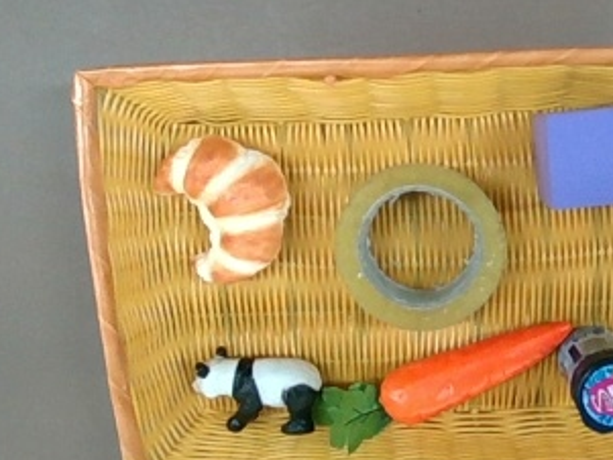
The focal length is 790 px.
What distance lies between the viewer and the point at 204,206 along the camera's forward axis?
1.790 ft

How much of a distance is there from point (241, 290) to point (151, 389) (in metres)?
0.091

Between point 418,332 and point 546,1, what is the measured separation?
0.252 m

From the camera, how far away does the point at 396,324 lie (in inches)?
20.59

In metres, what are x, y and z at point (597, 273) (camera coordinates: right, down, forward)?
(0.209, 0.032, 0.543)

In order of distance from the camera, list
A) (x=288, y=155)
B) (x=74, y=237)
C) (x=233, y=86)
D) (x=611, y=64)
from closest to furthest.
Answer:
1. (x=611, y=64)
2. (x=233, y=86)
3. (x=288, y=155)
4. (x=74, y=237)

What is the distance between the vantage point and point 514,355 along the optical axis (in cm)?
53.6

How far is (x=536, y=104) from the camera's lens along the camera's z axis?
1.737 ft

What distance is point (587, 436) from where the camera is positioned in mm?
525

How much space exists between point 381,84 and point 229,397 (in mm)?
253

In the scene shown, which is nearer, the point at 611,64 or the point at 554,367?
the point at 611,64

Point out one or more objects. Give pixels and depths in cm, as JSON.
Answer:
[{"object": "tape", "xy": [424, 247], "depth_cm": 56.2}]

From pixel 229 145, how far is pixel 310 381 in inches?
6.75

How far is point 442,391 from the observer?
1.765ft

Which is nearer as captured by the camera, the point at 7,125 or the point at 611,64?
the point at 611,64

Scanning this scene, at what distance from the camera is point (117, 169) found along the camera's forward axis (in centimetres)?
55.0

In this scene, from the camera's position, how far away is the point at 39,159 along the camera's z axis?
602 millimetres

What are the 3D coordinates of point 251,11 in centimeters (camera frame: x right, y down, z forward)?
(-3.7, -15.3, 56.5)
